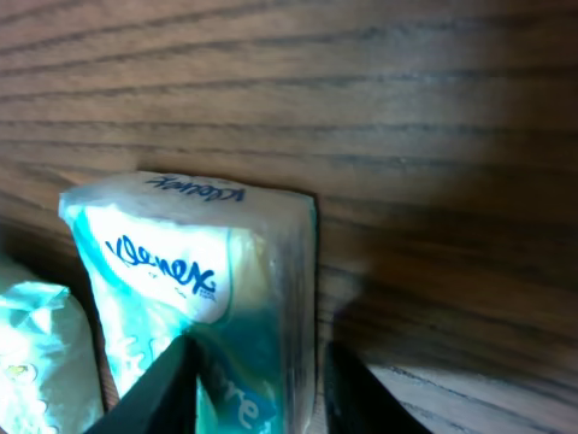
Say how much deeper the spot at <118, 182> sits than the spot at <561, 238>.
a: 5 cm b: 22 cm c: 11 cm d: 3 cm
d: 3 cm
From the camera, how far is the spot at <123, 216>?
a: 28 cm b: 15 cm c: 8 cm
c: 8 cm
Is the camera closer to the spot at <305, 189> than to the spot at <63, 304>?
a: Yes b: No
a: Yes
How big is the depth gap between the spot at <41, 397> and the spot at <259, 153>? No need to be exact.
4 cm
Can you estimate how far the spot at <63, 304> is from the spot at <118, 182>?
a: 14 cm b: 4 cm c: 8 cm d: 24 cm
b: 4 cm
